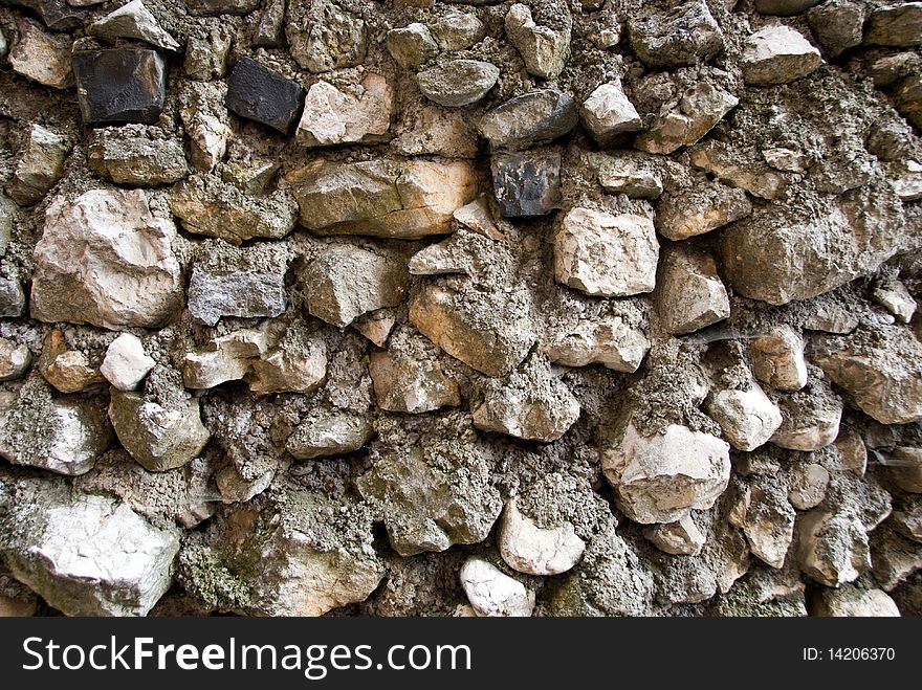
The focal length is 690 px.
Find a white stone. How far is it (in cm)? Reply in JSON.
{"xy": [606, 252], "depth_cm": 108.1}
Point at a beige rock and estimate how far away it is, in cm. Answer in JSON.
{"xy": [381, 197], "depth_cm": 109.5}
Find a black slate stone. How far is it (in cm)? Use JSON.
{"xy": [119, 86], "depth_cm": 103.4}
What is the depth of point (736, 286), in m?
1.128
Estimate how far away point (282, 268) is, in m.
1.083
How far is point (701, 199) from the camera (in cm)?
109.0
